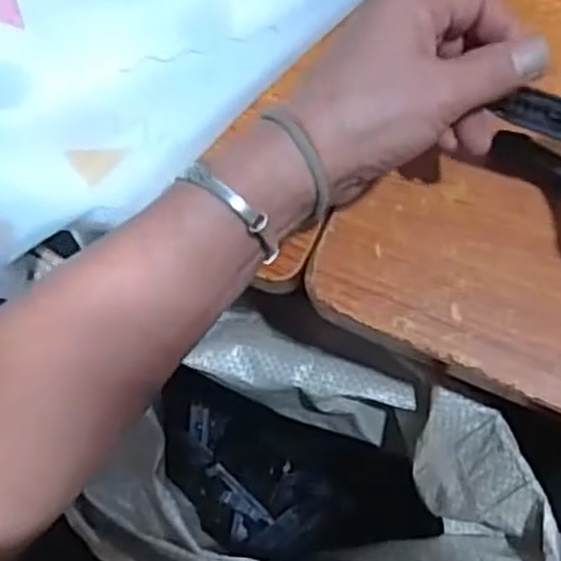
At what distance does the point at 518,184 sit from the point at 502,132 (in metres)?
0.030

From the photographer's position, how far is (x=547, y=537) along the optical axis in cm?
40.5

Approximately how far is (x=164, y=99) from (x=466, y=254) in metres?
0.187

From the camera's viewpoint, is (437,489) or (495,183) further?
(437,489)

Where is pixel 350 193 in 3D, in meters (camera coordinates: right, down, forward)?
(0.032, -0.039, 0.334)

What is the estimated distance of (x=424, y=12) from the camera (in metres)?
0.317

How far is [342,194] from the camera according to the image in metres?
0.330

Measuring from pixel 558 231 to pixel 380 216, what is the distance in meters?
0.098

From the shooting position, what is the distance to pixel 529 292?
39.4cm

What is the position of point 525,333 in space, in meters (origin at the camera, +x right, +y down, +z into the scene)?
(0.131, 0.028, 0.389)

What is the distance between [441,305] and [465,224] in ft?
0.155

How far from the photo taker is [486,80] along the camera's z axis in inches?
12.42

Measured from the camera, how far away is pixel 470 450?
455 millimetres

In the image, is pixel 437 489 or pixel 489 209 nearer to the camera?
pixel 489 209

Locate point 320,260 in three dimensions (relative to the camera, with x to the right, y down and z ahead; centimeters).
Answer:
(2.3, -1.1, 40.7)

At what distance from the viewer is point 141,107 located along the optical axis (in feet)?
1.395

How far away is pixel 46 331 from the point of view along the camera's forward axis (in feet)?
0.926

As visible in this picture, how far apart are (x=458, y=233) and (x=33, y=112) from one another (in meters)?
0.245

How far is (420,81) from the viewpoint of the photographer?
0.304 meters

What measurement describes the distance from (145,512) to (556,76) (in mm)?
360
